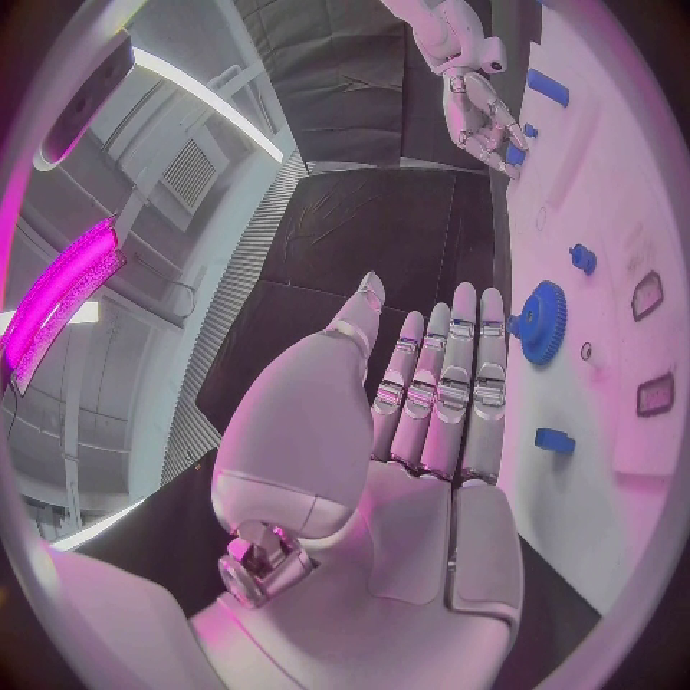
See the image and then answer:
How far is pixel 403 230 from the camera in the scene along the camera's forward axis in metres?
0.811

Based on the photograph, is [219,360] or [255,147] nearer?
[219,360]

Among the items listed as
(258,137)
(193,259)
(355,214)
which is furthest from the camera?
(193,259)

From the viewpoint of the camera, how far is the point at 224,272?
53.36 inches

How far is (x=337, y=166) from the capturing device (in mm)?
1127

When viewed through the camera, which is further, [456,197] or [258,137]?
[258,137]

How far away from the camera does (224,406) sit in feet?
3.181

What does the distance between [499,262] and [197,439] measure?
162.0cm

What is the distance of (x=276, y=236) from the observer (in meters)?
1.167

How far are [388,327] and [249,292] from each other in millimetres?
917

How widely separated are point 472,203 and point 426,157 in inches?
14.18

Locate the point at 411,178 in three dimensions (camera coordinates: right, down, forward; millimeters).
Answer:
(336, -705, 864)

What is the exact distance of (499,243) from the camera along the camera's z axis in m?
0.241

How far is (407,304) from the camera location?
72.8cm

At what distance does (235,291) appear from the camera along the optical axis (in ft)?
4.025

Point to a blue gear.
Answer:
(542,324)

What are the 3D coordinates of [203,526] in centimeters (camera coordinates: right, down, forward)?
(-64.4, 64.7, 58.4)

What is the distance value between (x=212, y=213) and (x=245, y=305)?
154.8 centimetres
